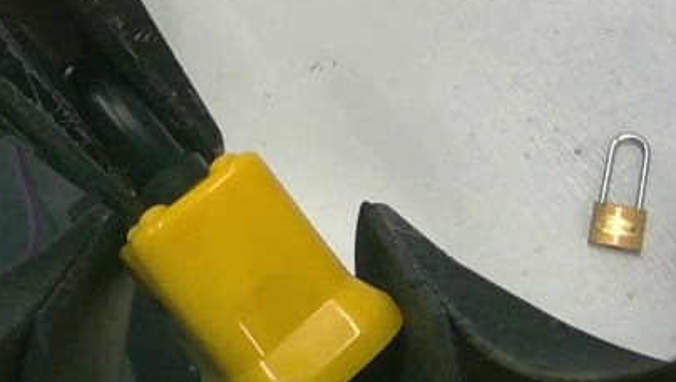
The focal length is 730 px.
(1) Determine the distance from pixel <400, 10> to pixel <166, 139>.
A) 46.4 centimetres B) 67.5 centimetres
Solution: A
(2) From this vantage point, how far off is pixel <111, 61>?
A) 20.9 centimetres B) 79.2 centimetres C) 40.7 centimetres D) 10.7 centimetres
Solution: D
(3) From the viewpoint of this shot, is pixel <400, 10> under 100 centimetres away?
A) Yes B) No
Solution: A
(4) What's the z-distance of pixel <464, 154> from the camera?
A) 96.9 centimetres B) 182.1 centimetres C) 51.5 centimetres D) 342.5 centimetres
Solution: C
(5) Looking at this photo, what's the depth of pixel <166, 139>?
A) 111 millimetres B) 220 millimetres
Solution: A
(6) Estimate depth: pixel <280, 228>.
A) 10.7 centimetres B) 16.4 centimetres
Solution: A
